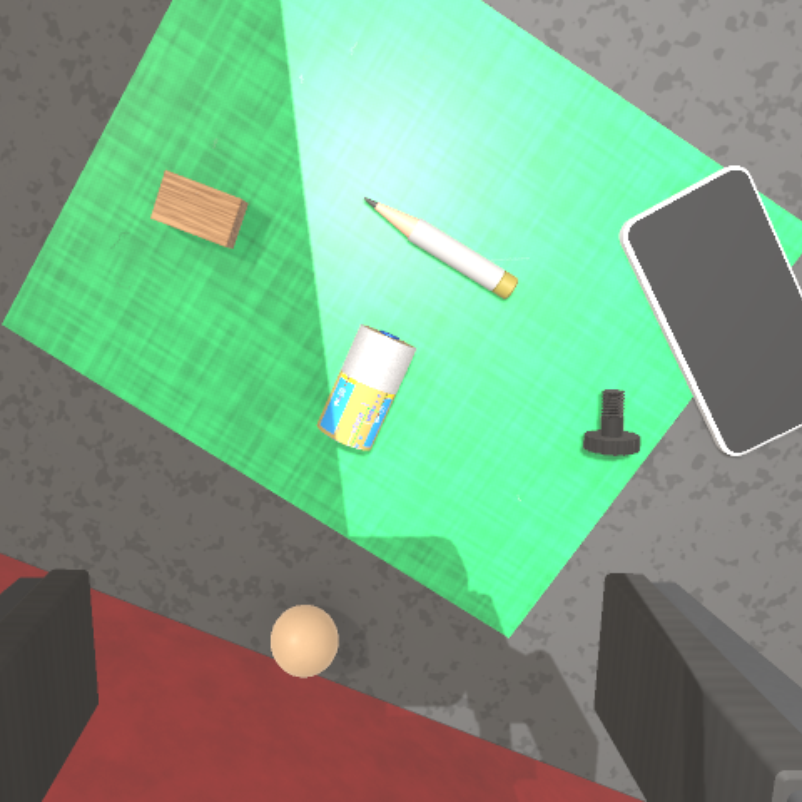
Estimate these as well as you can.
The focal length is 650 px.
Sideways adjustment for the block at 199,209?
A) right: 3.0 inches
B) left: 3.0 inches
B
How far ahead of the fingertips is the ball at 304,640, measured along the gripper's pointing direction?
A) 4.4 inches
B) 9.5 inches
B
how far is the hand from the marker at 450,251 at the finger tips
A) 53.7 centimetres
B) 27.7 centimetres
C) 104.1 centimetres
B
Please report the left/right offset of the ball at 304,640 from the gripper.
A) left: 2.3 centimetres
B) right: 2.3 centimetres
A
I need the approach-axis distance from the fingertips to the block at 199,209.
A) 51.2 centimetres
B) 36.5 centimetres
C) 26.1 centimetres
C
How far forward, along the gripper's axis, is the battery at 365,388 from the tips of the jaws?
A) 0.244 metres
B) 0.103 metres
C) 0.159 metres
A
